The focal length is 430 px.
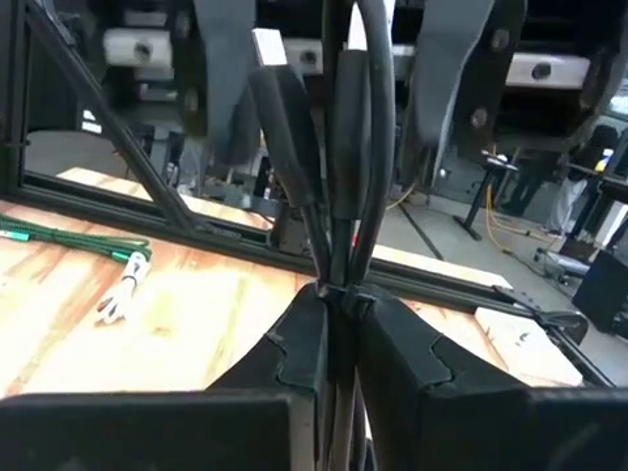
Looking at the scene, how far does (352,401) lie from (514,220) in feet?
15.450

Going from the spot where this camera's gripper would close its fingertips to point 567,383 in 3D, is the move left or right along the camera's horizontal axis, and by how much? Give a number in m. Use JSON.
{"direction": "right", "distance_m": 0.269}

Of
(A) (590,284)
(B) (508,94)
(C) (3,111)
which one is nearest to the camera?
(B) (508,94)

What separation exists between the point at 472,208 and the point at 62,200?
433.2cm

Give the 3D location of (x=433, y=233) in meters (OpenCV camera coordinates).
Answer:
(1.016, -0.018, 3.635)

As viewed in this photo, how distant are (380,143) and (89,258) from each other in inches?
17.00

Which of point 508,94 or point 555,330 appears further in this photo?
point 555,330

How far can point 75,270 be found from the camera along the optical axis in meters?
0.417

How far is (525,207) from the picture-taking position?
427.8cm

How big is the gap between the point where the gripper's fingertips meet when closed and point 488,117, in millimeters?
82

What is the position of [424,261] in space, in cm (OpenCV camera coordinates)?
(18.9, 4.3, 73.3)

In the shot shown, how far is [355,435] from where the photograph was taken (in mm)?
101

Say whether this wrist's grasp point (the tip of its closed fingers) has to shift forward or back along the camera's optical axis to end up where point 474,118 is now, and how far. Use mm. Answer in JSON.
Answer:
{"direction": "forward", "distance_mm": 34}

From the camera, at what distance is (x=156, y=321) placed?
1.248 feet

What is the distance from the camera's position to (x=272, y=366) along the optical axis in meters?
0.064

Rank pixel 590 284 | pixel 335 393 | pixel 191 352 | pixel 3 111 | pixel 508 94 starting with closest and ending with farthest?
pixel 335 393 < pixel 508 94 < pixel 191 352 < pixel 3 111 < pixel 590 284

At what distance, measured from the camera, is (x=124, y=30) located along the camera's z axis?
15.1 centimetres

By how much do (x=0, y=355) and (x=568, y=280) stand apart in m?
3.833

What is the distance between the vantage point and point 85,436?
1.33 inches

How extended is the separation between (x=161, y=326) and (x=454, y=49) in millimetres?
343

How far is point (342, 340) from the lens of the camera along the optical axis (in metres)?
0.092

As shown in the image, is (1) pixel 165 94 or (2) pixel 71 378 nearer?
(1) pixel 165 94

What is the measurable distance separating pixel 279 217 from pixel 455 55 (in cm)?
45.2

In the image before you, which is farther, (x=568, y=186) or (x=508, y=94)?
(x=568, y=186)

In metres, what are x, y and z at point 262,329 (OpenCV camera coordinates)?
(-0.051, 0.091, 0.416)

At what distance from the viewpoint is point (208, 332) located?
0.386 metres

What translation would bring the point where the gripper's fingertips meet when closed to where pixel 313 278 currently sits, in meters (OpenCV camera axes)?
(-0.010, 0.037, 0.441)
